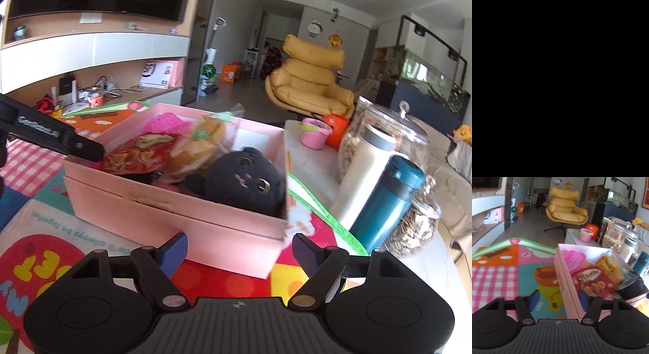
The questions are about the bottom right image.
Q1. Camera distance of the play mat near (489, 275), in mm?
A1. Estimated at 214 millimeters.

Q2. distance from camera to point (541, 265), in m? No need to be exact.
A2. It's about 0.29 meters away.

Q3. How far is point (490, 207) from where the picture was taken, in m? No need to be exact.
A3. Approximately 1.01 meters.

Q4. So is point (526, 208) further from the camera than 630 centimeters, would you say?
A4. No.

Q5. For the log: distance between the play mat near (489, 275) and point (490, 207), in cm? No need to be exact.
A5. My estimate is 141 centimeters.

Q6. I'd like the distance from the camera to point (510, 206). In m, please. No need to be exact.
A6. About 1.77 meters from the camera.

